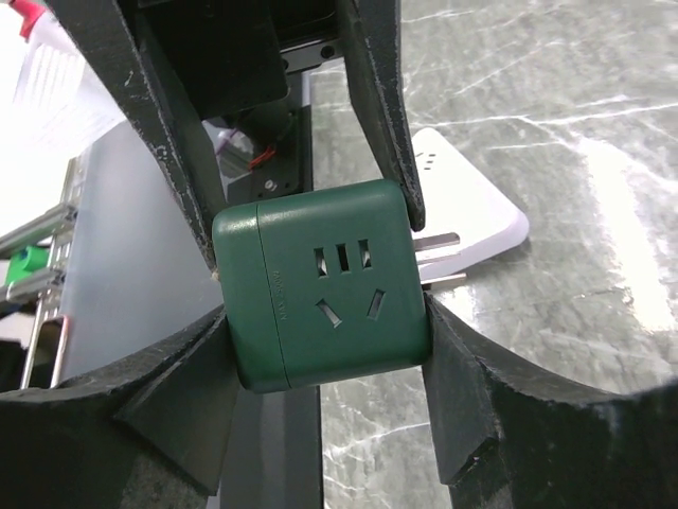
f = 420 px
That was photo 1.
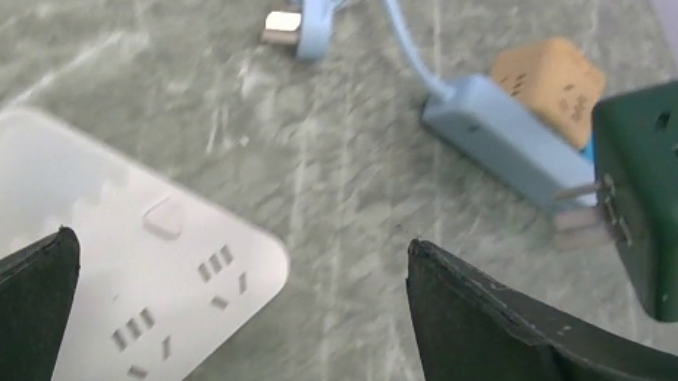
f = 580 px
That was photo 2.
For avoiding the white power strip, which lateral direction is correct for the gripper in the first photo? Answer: left
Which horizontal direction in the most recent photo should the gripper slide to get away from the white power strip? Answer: right
